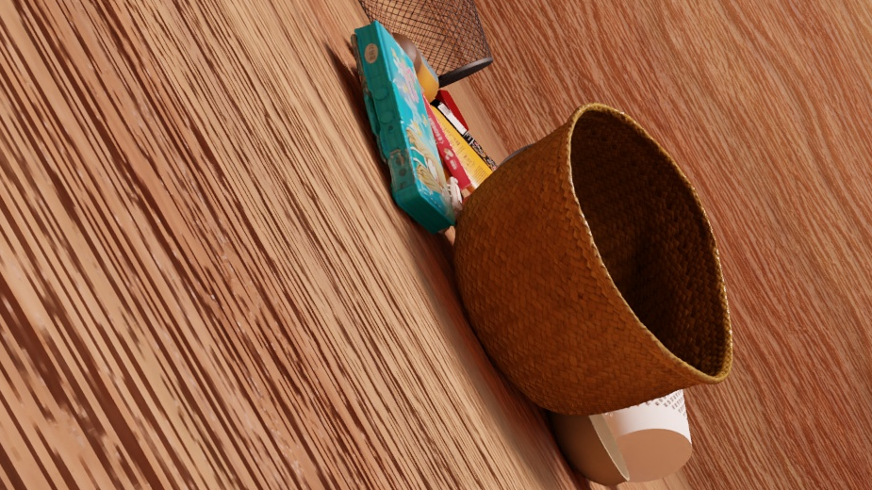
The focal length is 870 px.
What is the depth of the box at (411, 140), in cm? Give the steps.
Edge pixels: (372, 22), (433, 233)
Physical size ~ 23.3 cm
Size in the image = sqrt((433 - 372)**2 + (233 - 22)**2) = 220 px
Depth = focal length * physical size / size in the image = 870 * 23.3 / 220 = 92.1 cm
